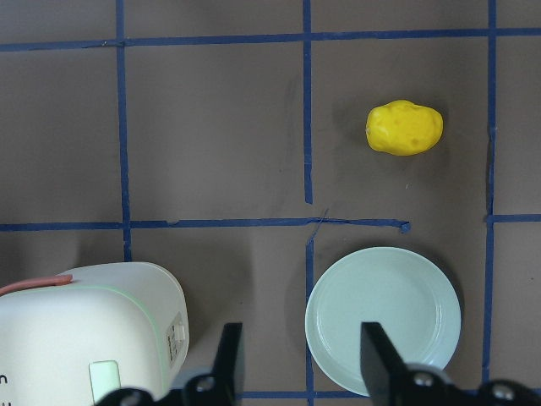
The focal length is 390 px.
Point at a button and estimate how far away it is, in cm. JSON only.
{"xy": [104, 371], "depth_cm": 35.0}
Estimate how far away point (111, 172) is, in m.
0.526
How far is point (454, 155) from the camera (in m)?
0.514
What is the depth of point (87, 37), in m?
0.515
